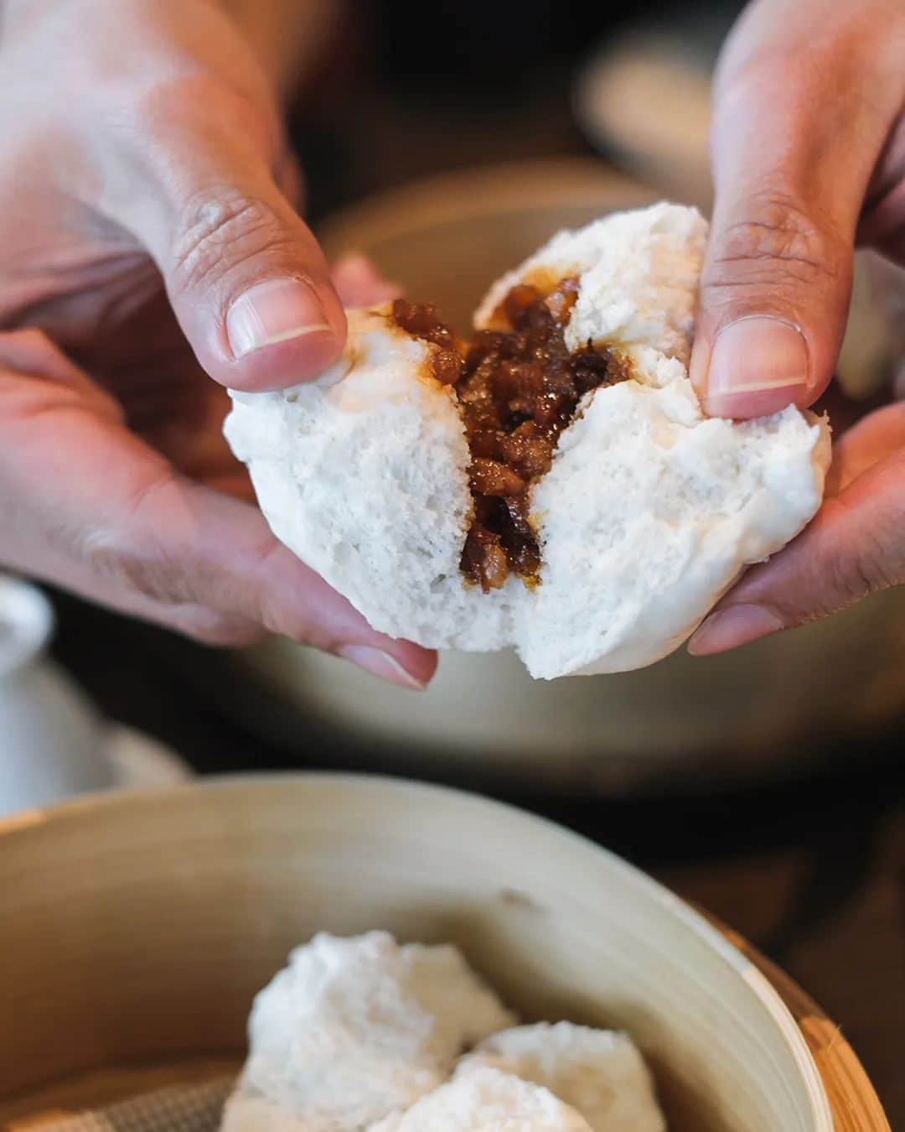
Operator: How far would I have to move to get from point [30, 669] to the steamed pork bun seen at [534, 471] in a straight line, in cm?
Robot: around 13.6cm
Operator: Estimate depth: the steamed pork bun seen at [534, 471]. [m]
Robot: around 0.261m
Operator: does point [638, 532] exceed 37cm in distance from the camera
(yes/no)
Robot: no
